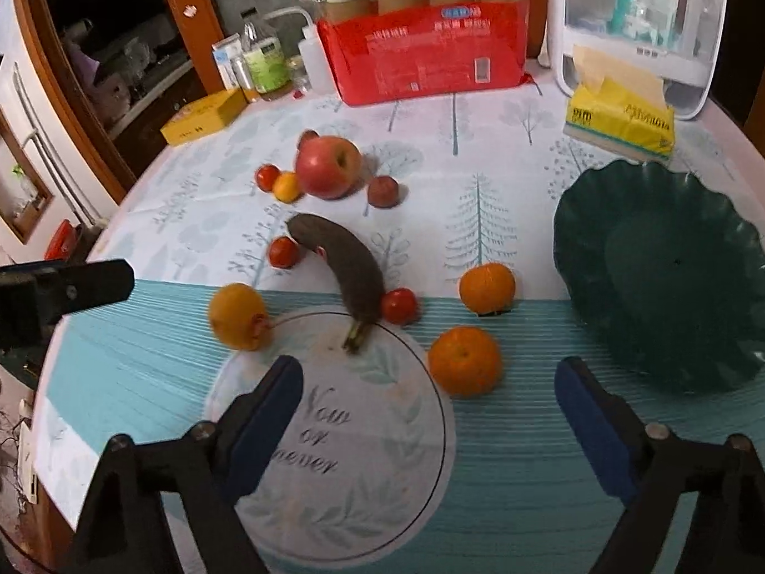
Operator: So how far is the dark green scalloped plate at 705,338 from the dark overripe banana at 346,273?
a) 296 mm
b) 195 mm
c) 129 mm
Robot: a
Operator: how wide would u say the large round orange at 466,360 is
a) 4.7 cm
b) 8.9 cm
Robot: a
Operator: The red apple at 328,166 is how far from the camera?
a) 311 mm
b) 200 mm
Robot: a
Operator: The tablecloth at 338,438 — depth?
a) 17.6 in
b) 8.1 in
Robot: b
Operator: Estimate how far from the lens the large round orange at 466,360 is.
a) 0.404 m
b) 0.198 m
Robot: b
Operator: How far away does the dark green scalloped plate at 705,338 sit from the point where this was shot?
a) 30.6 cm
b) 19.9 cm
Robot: b
